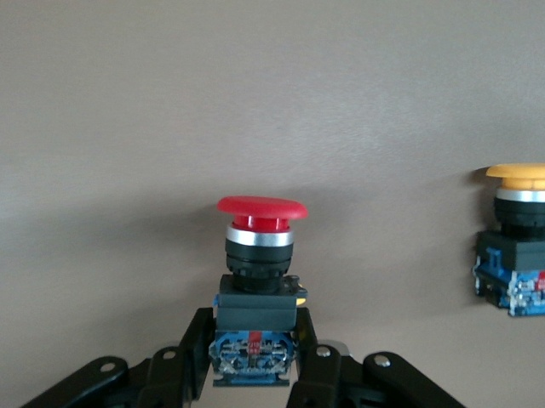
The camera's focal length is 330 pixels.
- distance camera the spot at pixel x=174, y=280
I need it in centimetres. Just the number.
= 18.2
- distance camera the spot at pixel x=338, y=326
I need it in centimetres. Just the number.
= 18.8
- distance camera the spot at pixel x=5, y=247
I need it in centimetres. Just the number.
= 17.6
